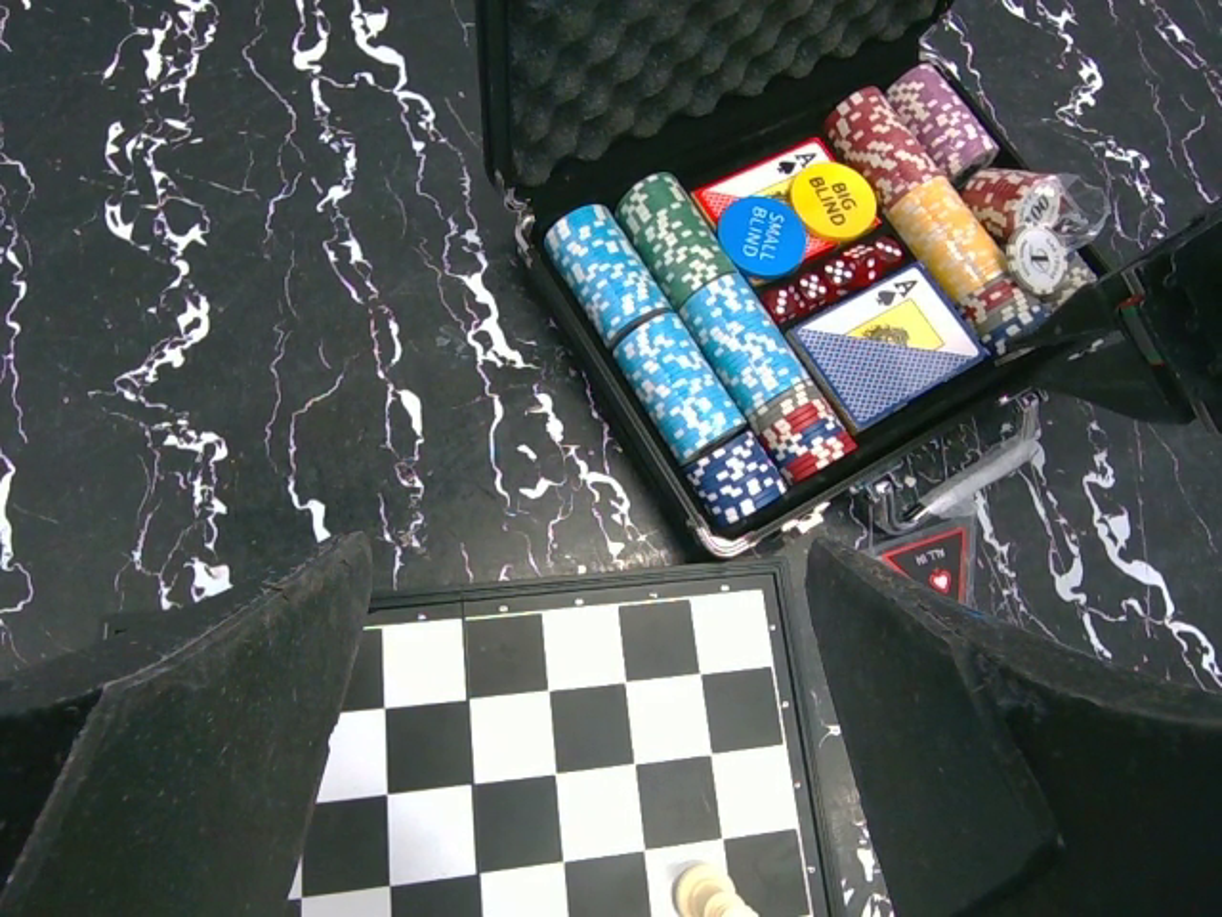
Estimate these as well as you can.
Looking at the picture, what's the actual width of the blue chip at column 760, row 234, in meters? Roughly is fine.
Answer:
0.05 meters, roughly.
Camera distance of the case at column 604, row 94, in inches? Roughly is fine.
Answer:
14 inches.
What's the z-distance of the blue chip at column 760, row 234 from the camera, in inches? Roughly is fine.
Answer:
The depth is 16 inches.
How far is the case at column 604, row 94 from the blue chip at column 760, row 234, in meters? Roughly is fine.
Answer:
I'd say 0.11 meters.
